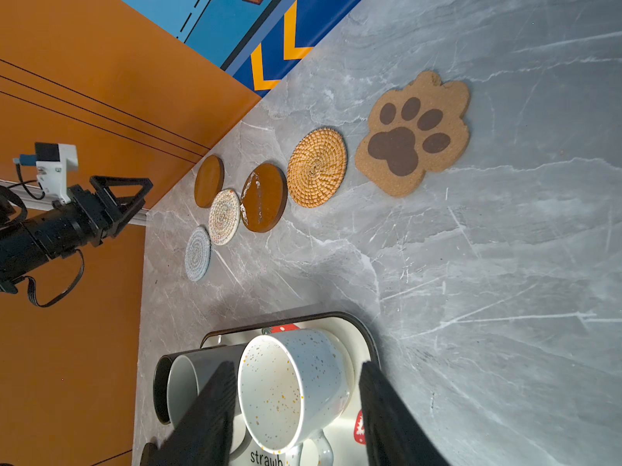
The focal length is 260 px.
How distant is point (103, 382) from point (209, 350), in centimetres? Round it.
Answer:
The distance is about 59 cm.
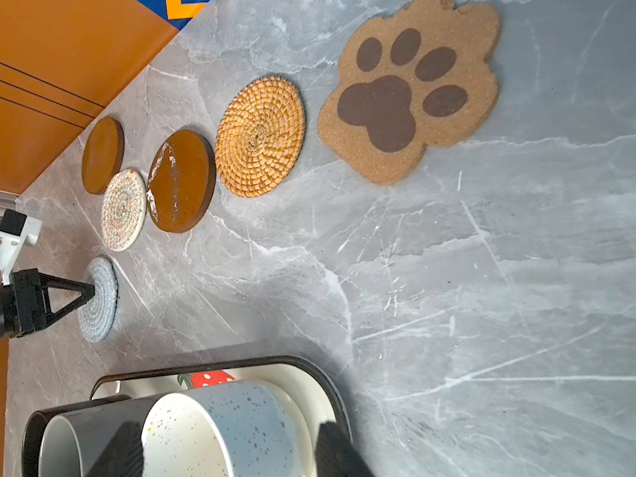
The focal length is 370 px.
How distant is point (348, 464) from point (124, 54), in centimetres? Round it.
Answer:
The distance is about 57 cm.
